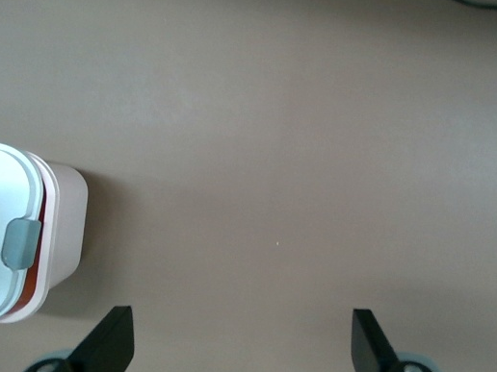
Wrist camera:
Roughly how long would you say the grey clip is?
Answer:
About 7.1 cm
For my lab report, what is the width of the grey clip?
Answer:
About 4.4 cm
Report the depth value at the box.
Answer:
About 52.4 cm
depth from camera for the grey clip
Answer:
About 47.6 cm
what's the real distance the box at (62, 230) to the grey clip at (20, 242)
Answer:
About 5.6 cm
